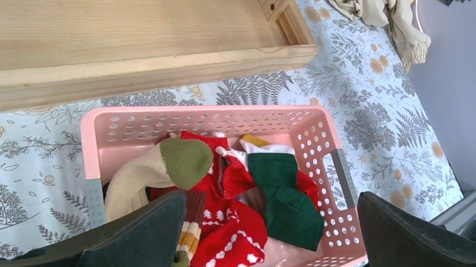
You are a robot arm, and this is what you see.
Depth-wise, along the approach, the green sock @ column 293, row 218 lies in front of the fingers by 106 millimeters.
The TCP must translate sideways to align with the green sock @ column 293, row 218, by 23 millimeters to the right.
